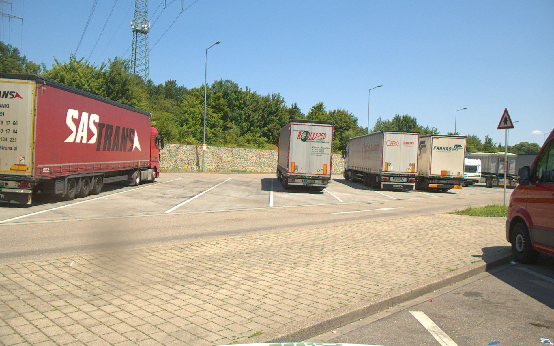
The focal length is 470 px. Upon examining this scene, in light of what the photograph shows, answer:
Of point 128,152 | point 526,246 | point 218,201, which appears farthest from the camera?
point 128,152

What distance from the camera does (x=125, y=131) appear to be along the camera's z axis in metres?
23.2

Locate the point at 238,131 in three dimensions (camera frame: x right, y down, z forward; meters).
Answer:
(-5.16, -4.45, 56.04)

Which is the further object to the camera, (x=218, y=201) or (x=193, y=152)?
(x=193, y=152)

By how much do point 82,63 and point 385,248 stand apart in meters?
43.6

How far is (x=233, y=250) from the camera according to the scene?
7773 mm

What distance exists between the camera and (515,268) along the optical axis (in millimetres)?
7561

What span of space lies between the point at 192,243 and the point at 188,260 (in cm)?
125

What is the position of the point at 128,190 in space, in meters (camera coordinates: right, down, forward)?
(-7.50, 0.96, 22.85)

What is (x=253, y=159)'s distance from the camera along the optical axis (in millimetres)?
53852

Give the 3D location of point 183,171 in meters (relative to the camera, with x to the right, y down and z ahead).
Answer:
(-9.72, 0.11, 46.32)

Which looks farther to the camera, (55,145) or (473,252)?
(55,145)

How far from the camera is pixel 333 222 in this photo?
13137 millimetres

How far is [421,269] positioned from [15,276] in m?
5.46

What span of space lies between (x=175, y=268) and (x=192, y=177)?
32.7 meters

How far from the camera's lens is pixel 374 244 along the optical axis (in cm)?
892

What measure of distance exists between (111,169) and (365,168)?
2165cm

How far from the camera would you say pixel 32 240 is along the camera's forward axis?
932 cm

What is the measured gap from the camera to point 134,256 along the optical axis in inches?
276

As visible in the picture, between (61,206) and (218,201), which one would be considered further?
(218,201)

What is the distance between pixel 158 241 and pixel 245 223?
3.67 metres

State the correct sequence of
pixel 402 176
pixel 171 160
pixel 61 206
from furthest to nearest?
pixel 171 160
pixel 402 176
pixel 61 206

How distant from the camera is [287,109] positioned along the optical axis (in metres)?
63.8
